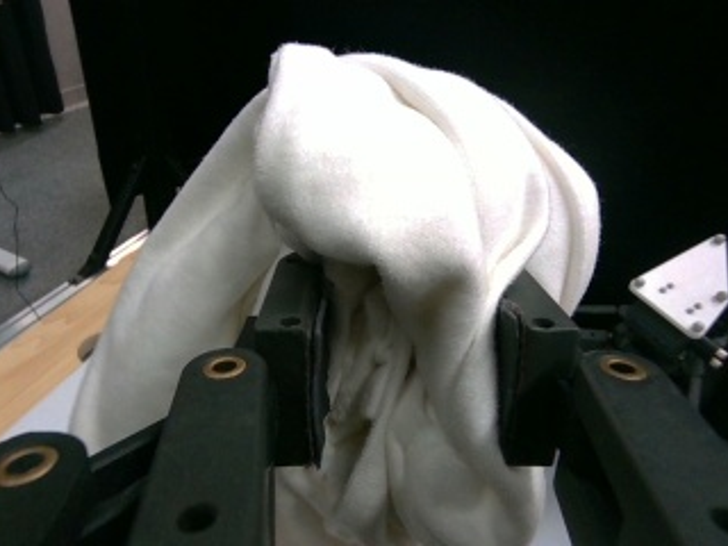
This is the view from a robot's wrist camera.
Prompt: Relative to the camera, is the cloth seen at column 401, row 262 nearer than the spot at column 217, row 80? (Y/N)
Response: Y

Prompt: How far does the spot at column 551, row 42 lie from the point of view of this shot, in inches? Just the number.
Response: 28.3

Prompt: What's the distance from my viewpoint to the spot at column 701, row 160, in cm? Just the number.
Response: 66.7

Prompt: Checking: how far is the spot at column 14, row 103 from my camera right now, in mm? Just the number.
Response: 2127

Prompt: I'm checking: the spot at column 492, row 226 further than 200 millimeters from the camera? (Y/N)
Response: N

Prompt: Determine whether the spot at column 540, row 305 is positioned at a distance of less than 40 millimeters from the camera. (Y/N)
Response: N

